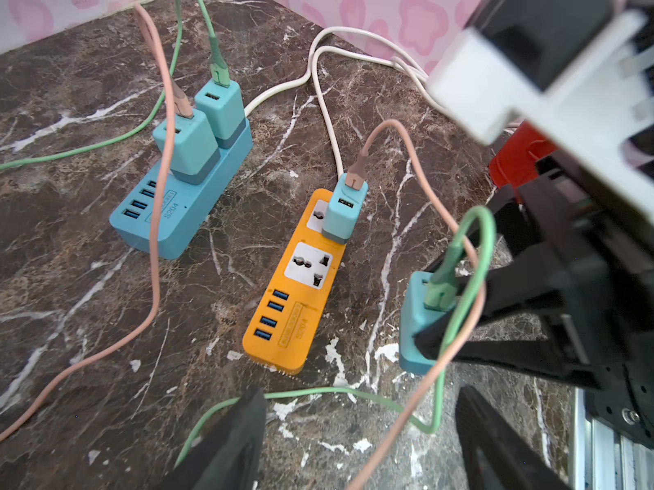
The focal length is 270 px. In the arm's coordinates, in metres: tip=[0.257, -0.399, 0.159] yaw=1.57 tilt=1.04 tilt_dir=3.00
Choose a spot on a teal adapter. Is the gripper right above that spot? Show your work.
Teal adapter: pixel (346, 201)
Going straight down, the gripper lands at: (320, 413)
Error right in the image ≈ 0.003 m
Error up in the image ≈ 0.139 m
Image right, in the arm's axes = (cos(yaw), sin(yaw)) = (cos(1.57), sin(1.57)) = (0.001, 1.000)
Image up, in the arm's axes = (-sin(yaw), cos(yaw)) = (-1.000, 0.001)
Move = error right × image right + error up × image up = 0.003 × (0.001, 1.000) + 0.139 × (-1.000, 0.001) = (-0.139, 0.003) m
Goal = tip + move = (0.257, -0.399) + (-0.139, 0.003) = (0.118, -0.396) m
Length of the move = √((-0.139)² + 0.003²) = 0.139 m
Lined up (within 0.02 m)? 0.139 ≥ 0.02, so no
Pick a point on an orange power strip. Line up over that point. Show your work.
Orange power strip: pixel (284, 324)
Going straight down, the gripper lands at: (320, 413)
Error right in the image ≈ -0.035 m
Error up in the image ≈ 0.056 m
Image right, in the arm's axes = (cos(yaw), sin(yaw)) = (cos(1.57), sin(1.57)) = (0.001, 1.000)
Image up, in the arm's axes = (-sin(yaw), cos(yaw)) = (-1.000, 0.001)
Move = error right × image right + error up × image up = -0.035 × (0.001, 1.000) + 0.056 × (-1.000, 0.001) = (-0.056, -0.035) m
Goal = tip + move = (0.257, -0.399) + (-0.056, -0.035) = (0.201, -0.434) m
Length of the move = √((-0.056)² + (-0.035)²) = 0.066 m
Lined up before moving (within 0.02 m)? 0.066 ≥ 0.02, so no
